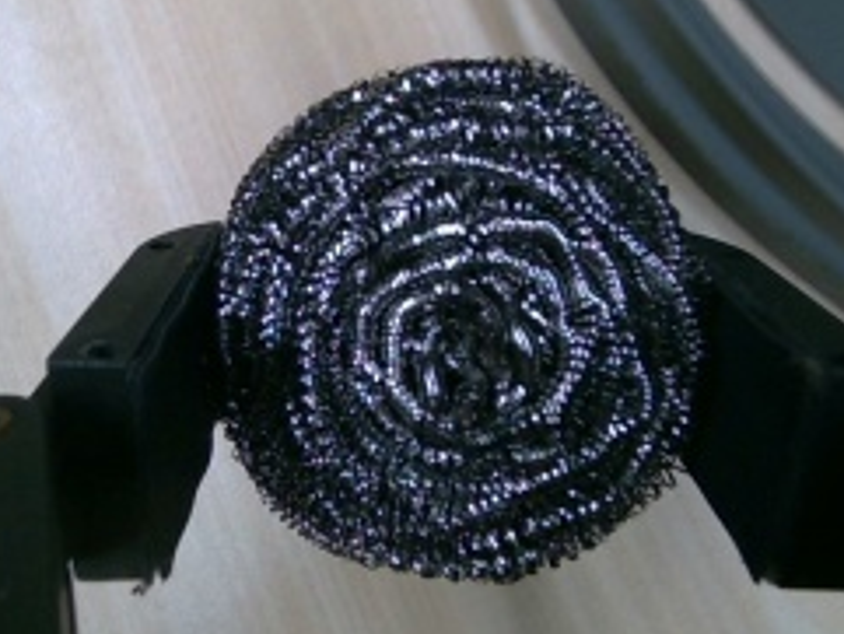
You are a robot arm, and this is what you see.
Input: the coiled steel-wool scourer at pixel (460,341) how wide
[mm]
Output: 44 mm.
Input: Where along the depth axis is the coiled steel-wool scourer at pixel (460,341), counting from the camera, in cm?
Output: 6.8 cm.
